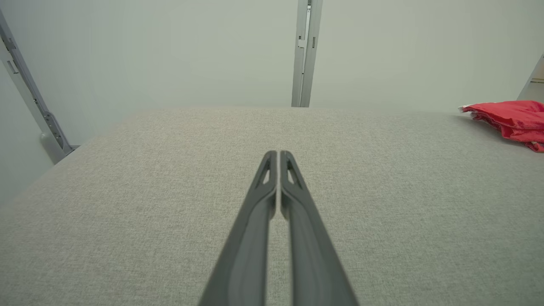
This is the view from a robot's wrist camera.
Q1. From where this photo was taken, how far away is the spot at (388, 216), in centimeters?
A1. About 23.4 centimeters

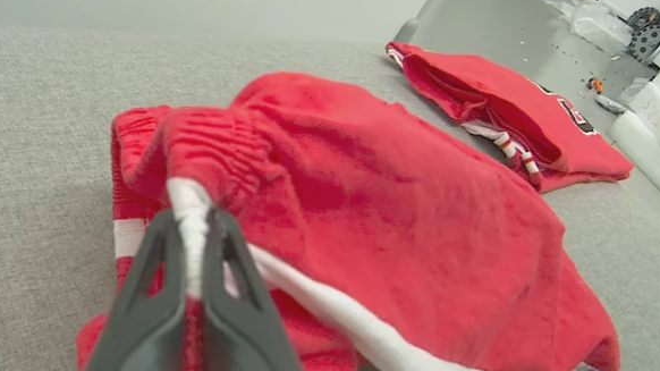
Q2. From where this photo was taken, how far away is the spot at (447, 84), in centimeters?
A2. About 50.2 centimeters

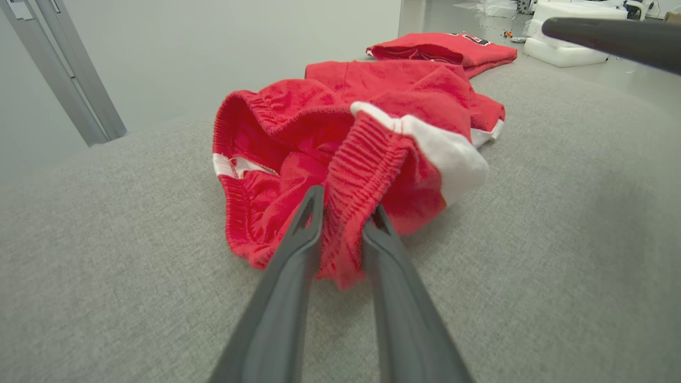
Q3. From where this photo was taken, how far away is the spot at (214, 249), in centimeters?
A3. About 16.6 centimeters

